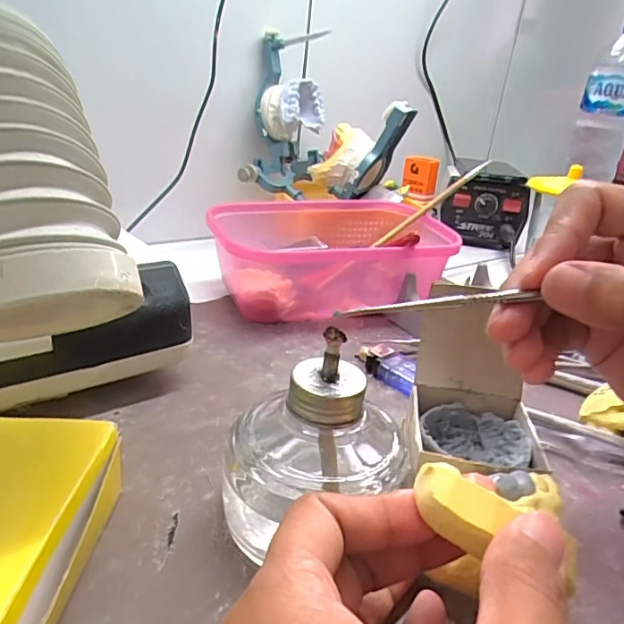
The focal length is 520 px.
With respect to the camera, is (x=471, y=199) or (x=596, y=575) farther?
(x=471, y=199)

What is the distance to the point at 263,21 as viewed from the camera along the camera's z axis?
0.658 meters

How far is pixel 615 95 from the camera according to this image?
31.61 inches

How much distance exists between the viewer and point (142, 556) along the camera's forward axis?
192 millimetres

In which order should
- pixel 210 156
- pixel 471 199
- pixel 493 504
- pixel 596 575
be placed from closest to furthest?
1. pixel 493 504
2. pixel 596 575
3. pixel 210 156
4. pixel 471 199

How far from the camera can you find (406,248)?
37.7 cm

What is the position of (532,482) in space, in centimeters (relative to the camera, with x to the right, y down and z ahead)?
(6.8, 5.3, 16.0)

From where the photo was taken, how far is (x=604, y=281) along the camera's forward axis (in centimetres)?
16.8

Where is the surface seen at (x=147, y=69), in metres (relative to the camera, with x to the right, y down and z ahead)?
(-0.180, -0.266, 0.564)

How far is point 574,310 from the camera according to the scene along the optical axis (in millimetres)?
172

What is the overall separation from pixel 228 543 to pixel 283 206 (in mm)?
309

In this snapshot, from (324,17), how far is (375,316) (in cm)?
40.4

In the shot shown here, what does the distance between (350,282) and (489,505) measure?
29.1cm

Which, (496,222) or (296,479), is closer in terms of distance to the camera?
(296,479)

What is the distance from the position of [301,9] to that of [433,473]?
560mm

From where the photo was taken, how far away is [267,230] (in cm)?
44.7

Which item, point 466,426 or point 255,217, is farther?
point 255,217

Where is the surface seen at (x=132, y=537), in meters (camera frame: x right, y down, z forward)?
(-0.070, 0.088, 0.201)

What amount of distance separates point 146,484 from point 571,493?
0.655 feet

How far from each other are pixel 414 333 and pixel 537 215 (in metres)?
0.274

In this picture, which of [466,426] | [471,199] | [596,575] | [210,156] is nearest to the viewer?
[596,575]

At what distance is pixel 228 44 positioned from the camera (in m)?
0.524

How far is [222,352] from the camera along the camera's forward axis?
33.9cm
